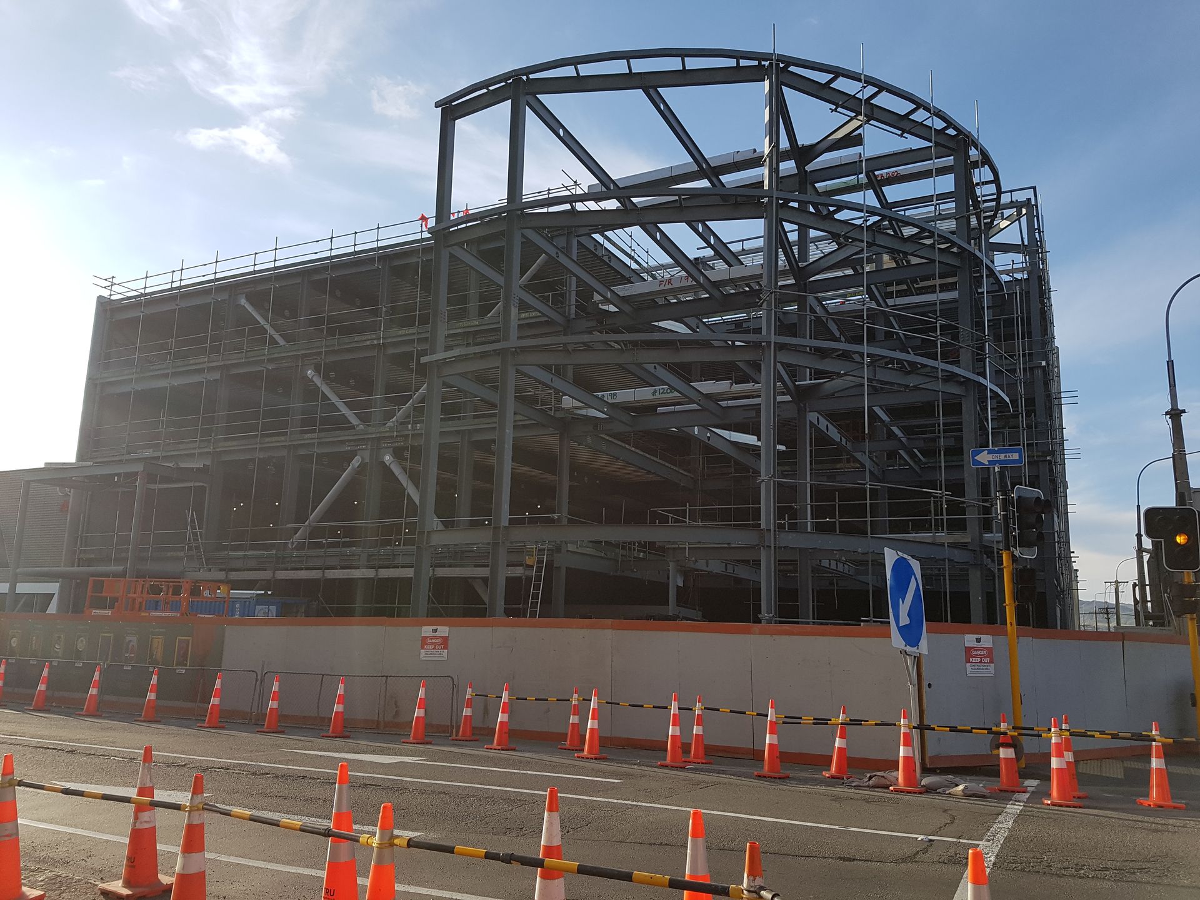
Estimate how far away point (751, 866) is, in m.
3.932
